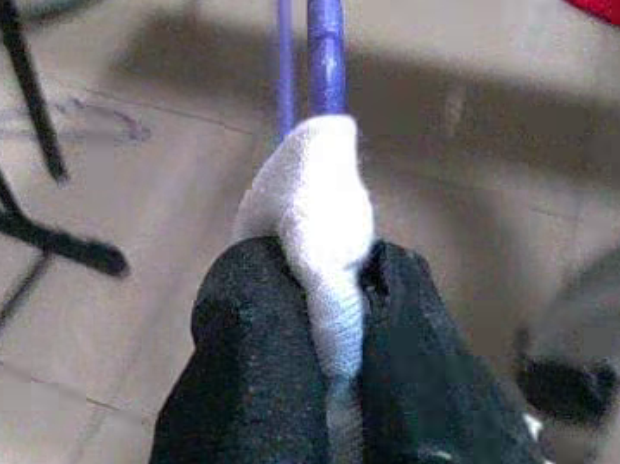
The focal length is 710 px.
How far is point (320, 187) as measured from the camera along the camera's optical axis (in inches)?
3.14

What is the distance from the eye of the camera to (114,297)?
3.417ft

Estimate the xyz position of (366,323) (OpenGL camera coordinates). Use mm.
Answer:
(6, -9, -73)

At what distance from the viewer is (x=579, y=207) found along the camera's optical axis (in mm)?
1160

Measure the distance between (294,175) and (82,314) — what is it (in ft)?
3.312

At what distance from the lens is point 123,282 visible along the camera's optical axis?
1.058 meters

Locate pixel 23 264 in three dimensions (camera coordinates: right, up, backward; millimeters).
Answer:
(-451, -52, -1073)

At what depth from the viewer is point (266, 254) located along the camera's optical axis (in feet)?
0.258

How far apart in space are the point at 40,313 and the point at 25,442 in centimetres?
19.4

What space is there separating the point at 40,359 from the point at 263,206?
993 millimetres

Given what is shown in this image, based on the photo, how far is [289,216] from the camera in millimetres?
80

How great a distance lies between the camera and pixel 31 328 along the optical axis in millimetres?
1009

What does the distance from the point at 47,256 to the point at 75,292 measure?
0.272ft

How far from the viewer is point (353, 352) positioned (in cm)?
7.2

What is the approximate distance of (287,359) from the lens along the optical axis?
68mm

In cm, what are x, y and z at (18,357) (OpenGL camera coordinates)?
(-42.0, -18.2, -98.2)

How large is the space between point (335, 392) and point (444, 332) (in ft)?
0.041
